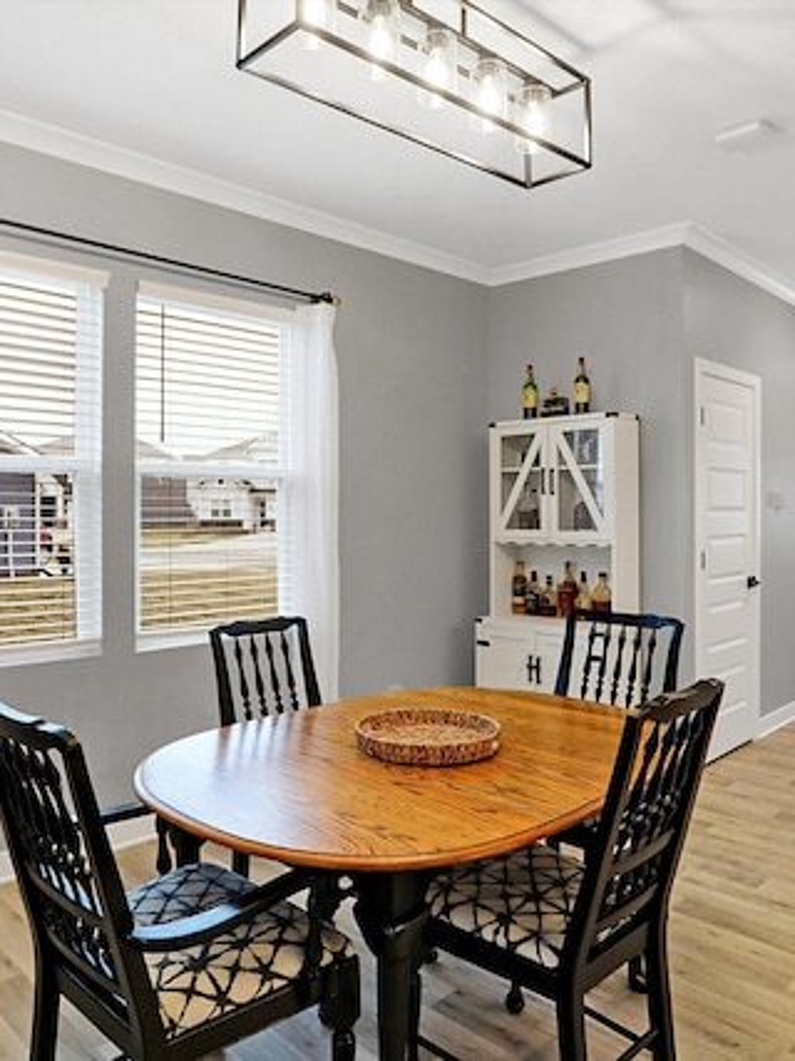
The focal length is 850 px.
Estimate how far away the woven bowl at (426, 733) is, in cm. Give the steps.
Edge pixels: (353, 733), (499, 740)
True size ≈ 36.5 cm
Apparent size = √((499 − 353)² + (740 − 733)²) = 146 px
Depth = focal length × true size ÷ apparent size = 850 × 36.5 ÷ 146 = 212.5 cm
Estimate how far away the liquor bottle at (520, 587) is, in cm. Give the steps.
Edge pixels: (519, 560), (519, 614)
True size ≈ 30.2 cm
Apparent size = 614 − 560 = 54 px
Depth = focal length × true size ÷ apparent size = 850 × 30.2 ÷ 54 = 475.4 cm
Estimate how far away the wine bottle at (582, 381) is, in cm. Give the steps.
Edge pixels: (581, 356), (581, 413)
True size ≈ 29.4 cm
Apparent size = 413 − 356 = 57 px
Depth = focal length × true size ÷ apparent size = 850 × 29.4 ÷ 57 = 438.4 cm
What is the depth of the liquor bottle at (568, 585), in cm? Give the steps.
Edge pixels: (565, 560), (565, 617)
True size ≈ 29.8 cm
Apparent size = 617 − 560 = 57 px
Depth = focal length × true size ÷ apparent size = 850 × 29.8 ÷ 57 = 444.4 cm
